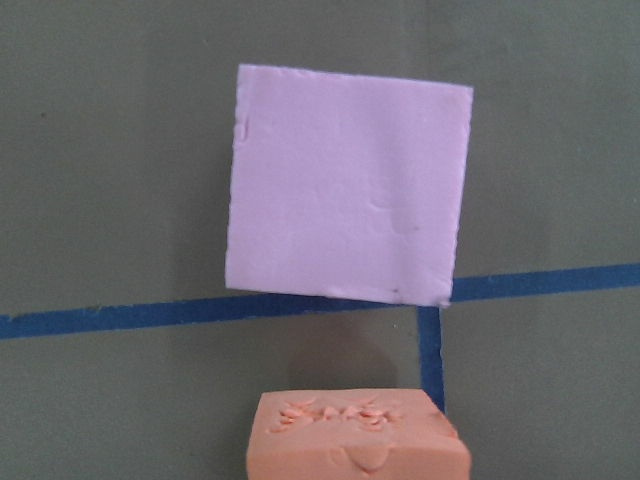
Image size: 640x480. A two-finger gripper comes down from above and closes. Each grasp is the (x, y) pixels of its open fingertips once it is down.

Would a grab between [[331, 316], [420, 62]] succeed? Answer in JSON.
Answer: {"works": true}

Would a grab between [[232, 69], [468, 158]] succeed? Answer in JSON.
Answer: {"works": true}

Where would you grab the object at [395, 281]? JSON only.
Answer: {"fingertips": [[209, 177], [466, 202]]}

